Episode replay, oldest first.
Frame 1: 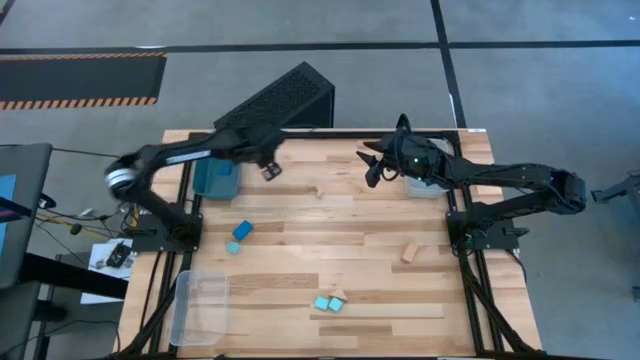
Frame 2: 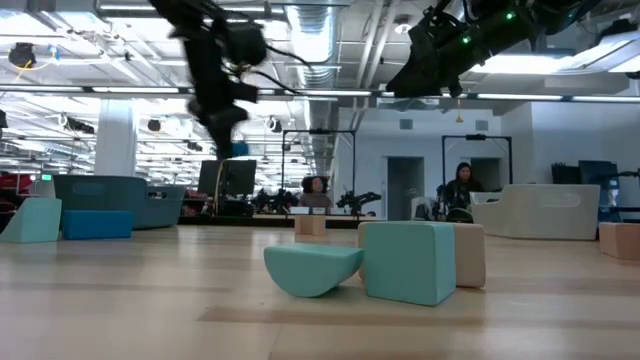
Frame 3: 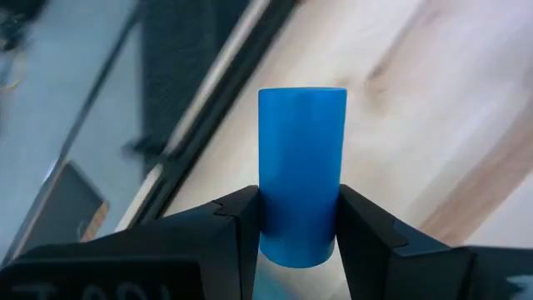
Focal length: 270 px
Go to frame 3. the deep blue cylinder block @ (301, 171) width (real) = 28 mm
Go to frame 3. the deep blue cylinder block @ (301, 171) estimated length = 61 mm
